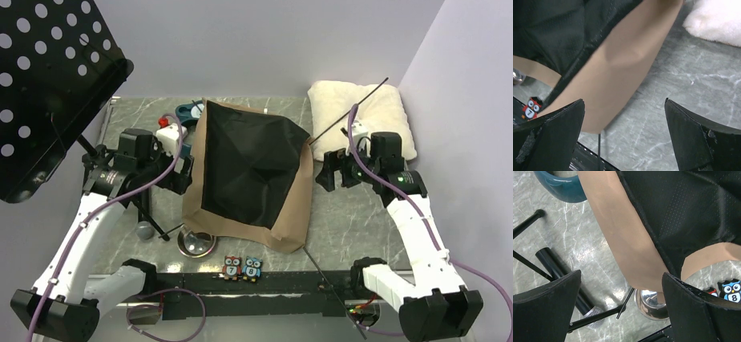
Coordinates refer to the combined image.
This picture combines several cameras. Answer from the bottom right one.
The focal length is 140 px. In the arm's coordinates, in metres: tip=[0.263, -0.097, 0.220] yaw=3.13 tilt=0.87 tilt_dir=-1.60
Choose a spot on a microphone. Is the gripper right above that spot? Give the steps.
Microphone: at (586, 305)
Going straight down, the gripper lands at: (624, 263)
Error right in the picture ≈ -0.089 m
Error up in the picture ≈ -0.101 m
Picture right, in the arm's axes = (cos(yaw), sin(yaw)) = (cos(3.13), sin(3.13)) = (-1.000, 0.012)
Picture up, in the arm's axes = (-sin(yaw), cos(yaw)) = (-0.012, -1.000)
Move = error right × picture right + error up × picture up = -0.089 × (-1.000, 0.012) + (-0.101) × (-0.012, -1.000) = (0.090, 0.100) m
New position = tip + move = (0.263, -0.097) + (0.090, 0.100) = (0.353, 0.003) m
Length of the move = √(0.090² + 0.100²) = 0.135 m
Lined up (within 0.02 m)? 0.135 ≥ 0.02, so no
